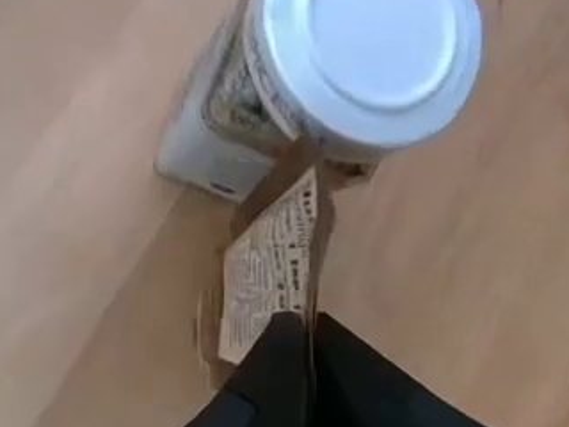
What distance is the spot at pixel column 105, row 369 from the camera at, in mm?
=> Its depth is about 184 mm.
How far from the spot at pixel column 107, row 249 is the spot at pixel column 27, row 378, in mm?
=> I'd say 48 mm.
Give me the depth of the spot at pixel column 114, row 187. (in mm)
=> That's 189 mm.
The spot at pixel column 466, row 267 vs the spot at pixel column 27, row 378: is the first one nearer the camera? Yes or no?
=> No
From the camera, how far is the spot at pixel column 107, row 249, in mm?
=> 187 mm or so.
If I'm looking through this camera, how far away is the spot at pixel column 344, row 6, in mm?
=> It's roughly 103 mm from the lens.
From this vantage point, how far off is the spot at pixel column 283, row 11, in mm?
=> Its depth is about 99 mm.
